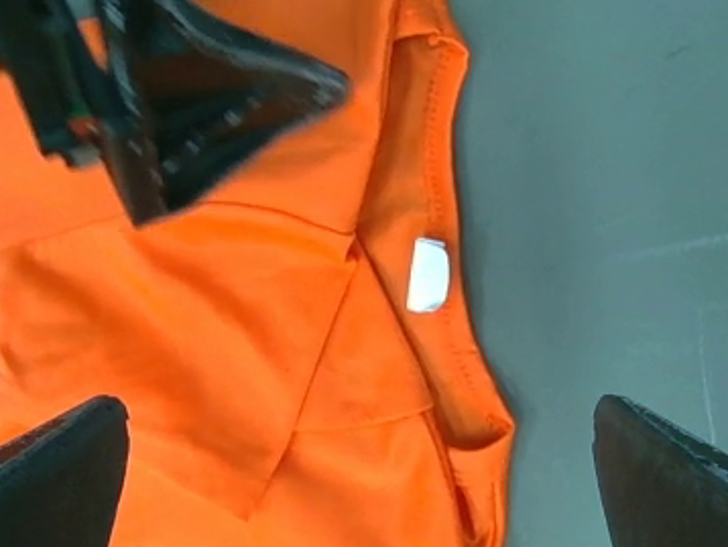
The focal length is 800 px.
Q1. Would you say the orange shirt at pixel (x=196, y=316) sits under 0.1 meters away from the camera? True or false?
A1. false

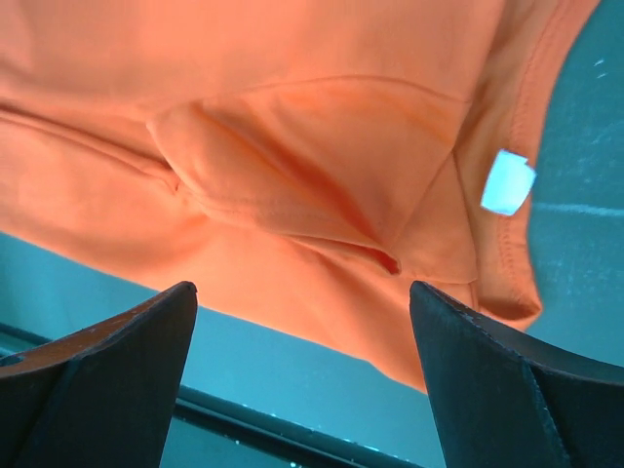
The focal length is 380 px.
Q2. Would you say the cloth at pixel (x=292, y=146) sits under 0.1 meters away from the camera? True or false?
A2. false

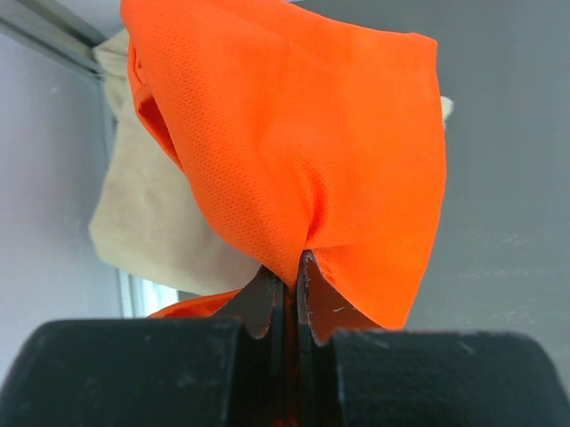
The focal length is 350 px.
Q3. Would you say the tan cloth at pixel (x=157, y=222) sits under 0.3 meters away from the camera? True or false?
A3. true

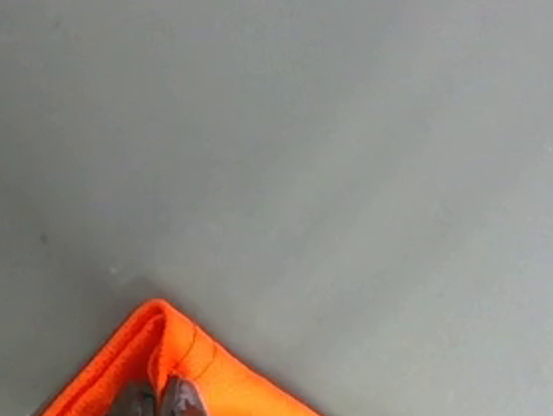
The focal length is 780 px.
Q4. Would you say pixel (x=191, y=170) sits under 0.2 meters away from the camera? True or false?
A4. true

